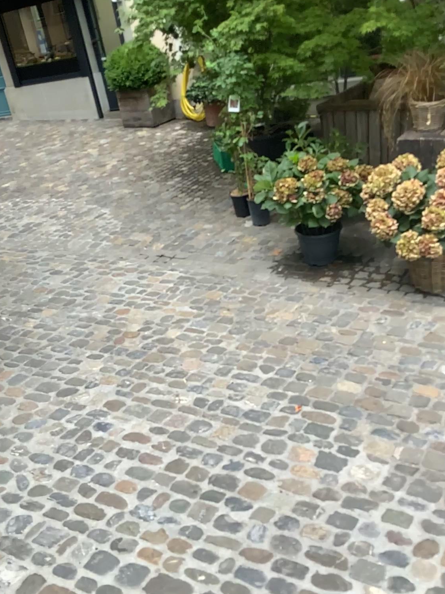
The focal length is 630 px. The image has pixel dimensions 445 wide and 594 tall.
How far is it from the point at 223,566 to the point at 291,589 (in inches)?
9.2

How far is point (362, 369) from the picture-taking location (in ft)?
9.37

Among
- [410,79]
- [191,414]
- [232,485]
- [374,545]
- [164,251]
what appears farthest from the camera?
[164,251]

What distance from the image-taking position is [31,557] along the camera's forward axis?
209cm

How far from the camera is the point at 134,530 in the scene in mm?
2126

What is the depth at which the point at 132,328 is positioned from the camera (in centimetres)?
360

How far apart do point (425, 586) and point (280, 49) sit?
3954mm

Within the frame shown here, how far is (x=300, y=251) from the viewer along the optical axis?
4.12 meters

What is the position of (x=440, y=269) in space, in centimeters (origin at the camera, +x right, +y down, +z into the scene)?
(117, -15, 337)

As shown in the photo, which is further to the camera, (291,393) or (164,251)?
(164,251)

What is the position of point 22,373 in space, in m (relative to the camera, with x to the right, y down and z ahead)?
(-1.05, 0.40, 3.30)

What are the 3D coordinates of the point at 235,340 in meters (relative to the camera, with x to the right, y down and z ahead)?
(0.07, 0.23, 3.30)

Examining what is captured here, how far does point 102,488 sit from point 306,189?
7.45ft

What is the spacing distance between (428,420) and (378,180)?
147 centimetres

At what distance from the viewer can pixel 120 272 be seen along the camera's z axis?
4460mm

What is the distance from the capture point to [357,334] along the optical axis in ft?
10.4

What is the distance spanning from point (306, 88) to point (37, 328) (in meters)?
2.64

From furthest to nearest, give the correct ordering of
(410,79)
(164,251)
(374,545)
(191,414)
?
(164,251) → (410,79) → (191,414) → (374,545)

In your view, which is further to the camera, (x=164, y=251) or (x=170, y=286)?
(x=164, y=251)

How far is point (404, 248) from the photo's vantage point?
3.28 metres

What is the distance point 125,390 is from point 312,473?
1084mm

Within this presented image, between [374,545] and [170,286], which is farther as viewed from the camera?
[170,286]

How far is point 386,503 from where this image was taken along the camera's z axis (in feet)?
6.83
